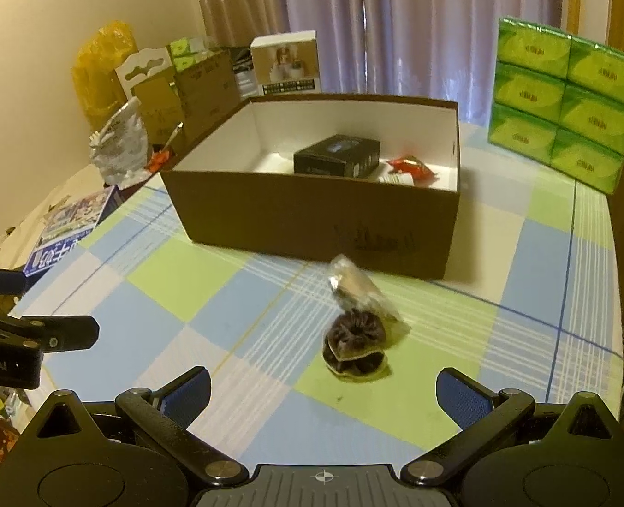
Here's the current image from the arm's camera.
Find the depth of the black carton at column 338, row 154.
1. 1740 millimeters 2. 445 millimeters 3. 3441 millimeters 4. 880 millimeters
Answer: 2
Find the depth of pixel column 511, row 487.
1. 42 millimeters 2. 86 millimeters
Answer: 1
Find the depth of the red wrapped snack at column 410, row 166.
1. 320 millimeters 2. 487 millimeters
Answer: 2
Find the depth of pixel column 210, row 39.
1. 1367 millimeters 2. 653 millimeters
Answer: 1
